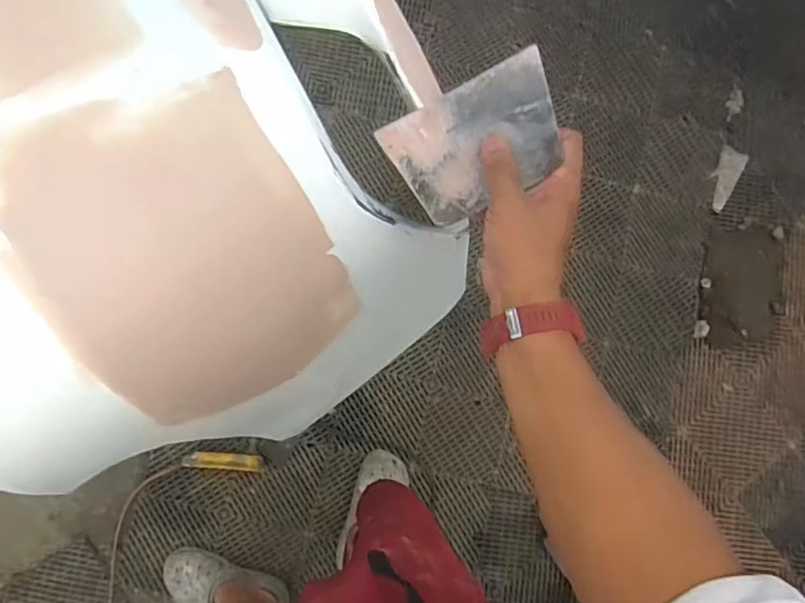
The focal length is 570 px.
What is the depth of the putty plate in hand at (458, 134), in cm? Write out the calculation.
Edge pixels: (384, 154), (543, 66)
Real size ≈ 14.9 cm
Apparent size = √((543 − 384)² + (154 − 66)²) = 182 px
Depth = focal length × real size / apparent size = 570 × 14.9 / 182 = 46.7 cm
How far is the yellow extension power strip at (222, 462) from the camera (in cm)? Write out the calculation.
Edge pixels: (182, 458), (264, 464)
Real size ≈ 18.8 cm
Apparent size = √((264 − 182)² + (464 − 458)²) = 82 px
Depth = focal length × real size / apparent size = 570 × 18.8 / 82 = 130.7 cm
